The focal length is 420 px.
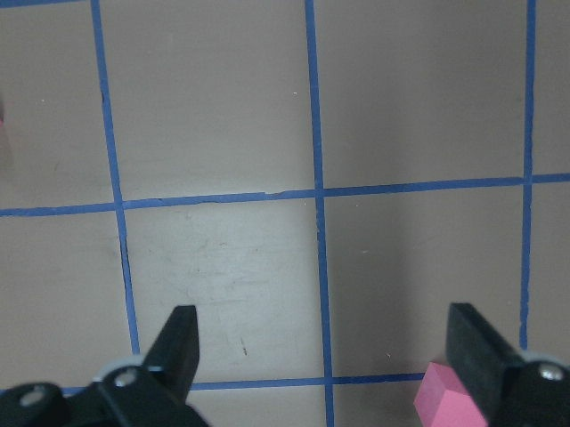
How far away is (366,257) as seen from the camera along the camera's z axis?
49.7cm

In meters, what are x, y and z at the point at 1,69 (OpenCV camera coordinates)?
(-0.333, -0.163, 0.474)

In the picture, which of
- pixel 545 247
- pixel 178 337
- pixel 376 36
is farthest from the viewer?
pixel 545 247

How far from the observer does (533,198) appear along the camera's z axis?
48.2 centimetres

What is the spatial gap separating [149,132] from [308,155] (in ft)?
0.609

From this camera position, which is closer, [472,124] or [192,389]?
[472,124]

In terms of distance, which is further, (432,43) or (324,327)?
(324,327)

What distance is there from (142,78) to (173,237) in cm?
18.5

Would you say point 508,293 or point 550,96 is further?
point 508,293

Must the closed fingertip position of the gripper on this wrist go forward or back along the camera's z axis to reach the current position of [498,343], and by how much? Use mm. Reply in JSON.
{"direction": "back", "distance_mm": 45}

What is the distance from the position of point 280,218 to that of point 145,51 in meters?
0.243

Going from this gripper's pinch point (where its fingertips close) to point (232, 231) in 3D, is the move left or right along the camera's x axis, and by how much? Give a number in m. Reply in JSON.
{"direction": "left", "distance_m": 0.083}

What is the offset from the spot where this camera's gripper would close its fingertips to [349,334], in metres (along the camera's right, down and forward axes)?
(0.059, 0.111, 0.353)

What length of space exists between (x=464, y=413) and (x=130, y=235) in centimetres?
42.9

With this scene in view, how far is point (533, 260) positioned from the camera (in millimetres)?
493

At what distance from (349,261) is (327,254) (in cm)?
2.8

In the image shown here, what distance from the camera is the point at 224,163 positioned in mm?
484

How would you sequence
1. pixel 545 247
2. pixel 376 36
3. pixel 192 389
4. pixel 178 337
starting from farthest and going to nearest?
pixel 192 389, pixel 545 247, pixel 376 36, pixel 178 337

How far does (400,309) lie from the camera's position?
506 mm

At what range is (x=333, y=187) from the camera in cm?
48.5

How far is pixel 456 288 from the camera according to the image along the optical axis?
50.1cm

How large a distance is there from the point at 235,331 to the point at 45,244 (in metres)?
0.253

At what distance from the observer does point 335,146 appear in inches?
18.82

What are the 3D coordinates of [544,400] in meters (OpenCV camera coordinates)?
(0.054, 0.041, 0.089)

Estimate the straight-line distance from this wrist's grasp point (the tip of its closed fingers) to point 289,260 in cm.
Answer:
34.2

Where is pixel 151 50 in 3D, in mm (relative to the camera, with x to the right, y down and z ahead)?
(-158, -182, 467)

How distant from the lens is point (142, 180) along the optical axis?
0.489 m
